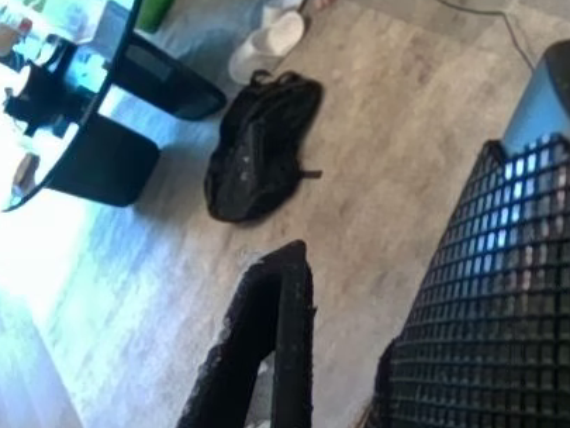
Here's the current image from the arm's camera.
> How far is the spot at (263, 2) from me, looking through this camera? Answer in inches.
106.7
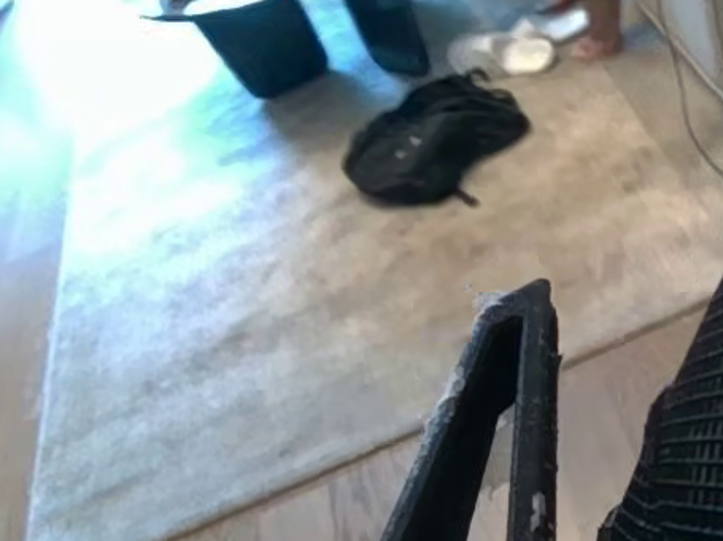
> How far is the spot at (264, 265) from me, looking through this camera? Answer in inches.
94.0
